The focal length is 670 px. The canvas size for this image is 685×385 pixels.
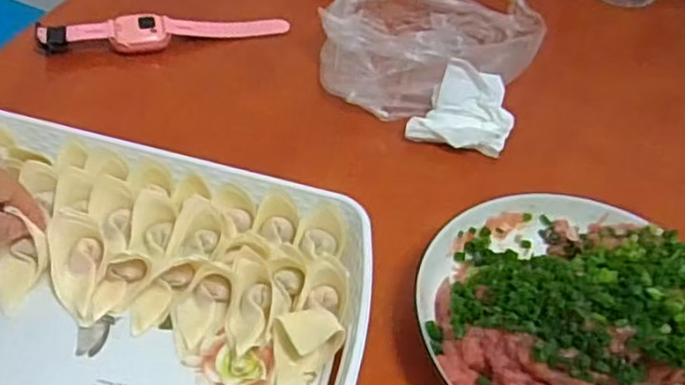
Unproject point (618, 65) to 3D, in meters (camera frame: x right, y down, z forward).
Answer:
(0.257, -0.117, 0.670)

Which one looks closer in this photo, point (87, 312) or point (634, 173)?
point (87, 312)

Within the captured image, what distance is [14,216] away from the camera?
0.385 meters

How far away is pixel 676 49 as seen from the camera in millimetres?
715

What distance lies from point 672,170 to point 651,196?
0.042m

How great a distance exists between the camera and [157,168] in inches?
17.81

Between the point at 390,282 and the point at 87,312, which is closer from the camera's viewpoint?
the point at 87,312

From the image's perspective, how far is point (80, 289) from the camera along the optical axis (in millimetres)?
406

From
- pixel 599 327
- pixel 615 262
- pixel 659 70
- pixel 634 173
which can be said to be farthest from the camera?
pixel 659 70

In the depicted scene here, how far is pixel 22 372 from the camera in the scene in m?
0.371

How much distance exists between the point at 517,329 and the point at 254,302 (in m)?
0.152

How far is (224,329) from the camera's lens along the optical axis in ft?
1.320

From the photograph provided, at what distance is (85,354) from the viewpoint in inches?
15.07

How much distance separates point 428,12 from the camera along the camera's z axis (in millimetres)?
665

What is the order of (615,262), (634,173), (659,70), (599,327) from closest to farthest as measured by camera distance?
(599,327) < (615,262) < (634,173) < (659,70)

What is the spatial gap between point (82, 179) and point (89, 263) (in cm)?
5.6

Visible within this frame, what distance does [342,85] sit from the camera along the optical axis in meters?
0.565

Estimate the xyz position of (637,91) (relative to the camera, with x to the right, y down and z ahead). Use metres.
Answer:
(0.263, -0.089, 0.640)

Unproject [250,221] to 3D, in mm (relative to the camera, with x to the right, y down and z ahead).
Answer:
(-62, 20, 448)

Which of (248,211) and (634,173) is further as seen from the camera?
(634,173)

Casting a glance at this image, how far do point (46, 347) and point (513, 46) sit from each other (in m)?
0.463

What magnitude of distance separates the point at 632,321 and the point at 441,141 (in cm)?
21.5

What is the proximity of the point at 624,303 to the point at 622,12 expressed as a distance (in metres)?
0.460
